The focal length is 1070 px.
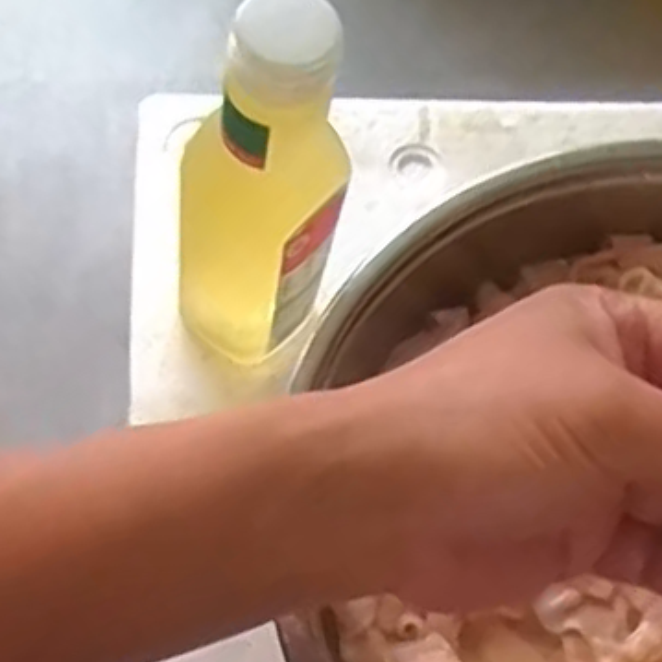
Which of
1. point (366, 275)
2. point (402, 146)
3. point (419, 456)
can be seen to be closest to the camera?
point (419, 456)

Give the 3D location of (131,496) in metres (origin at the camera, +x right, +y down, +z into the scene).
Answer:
(-0.052, 0.044, 0.274)

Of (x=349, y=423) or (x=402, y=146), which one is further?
(x=402, y=146)

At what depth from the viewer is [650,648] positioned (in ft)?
1.430

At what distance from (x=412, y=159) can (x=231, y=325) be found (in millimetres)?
157

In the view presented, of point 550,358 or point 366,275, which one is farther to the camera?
point 366,275

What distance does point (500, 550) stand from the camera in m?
0.277

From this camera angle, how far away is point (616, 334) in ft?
0.964

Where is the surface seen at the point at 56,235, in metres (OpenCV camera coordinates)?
(-0.268, -0.092, 1.030)

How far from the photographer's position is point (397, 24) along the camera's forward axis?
3.823 feet

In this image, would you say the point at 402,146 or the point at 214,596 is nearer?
the point at 214,596

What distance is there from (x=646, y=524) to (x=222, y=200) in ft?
0.822

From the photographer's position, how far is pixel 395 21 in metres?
1.164

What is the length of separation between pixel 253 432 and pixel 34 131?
846mm

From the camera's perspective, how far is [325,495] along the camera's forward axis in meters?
0.268

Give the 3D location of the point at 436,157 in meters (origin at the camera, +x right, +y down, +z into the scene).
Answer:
(0.059, -0.097, 0.625)

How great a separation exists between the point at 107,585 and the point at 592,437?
0.426ft

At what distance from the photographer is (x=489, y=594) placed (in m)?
0.289

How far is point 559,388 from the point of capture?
0.878ft

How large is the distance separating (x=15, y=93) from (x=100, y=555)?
88.1 centimetres

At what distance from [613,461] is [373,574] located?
6.7 cm

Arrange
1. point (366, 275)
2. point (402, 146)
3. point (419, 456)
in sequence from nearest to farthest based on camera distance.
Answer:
point (419, 456) → point (366, 275) → point (402, 146)

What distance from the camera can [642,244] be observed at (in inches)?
20.39
